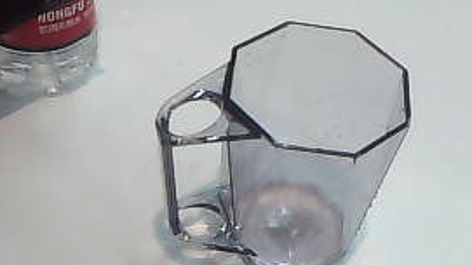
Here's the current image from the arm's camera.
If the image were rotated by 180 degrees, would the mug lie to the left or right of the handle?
left

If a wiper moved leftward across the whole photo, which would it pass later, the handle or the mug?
the handle

